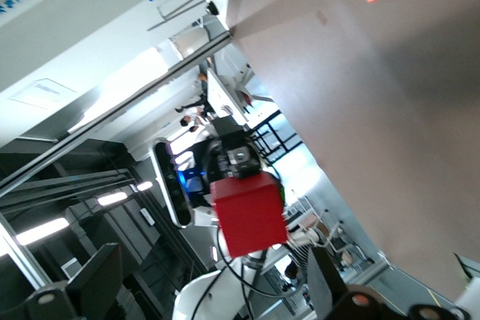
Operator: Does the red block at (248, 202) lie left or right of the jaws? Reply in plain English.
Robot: My answer: right.
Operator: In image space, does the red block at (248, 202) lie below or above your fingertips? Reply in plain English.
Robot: In the photo, the red block at (248, 202) is above the fingertips.
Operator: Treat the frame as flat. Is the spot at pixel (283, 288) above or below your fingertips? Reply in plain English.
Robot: The spot at pixel (283, 288) appears below the fingertips in the frame.
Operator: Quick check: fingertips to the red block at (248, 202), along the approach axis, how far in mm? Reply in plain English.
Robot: The red block at (248, 202) is 119 millimetres ahead.
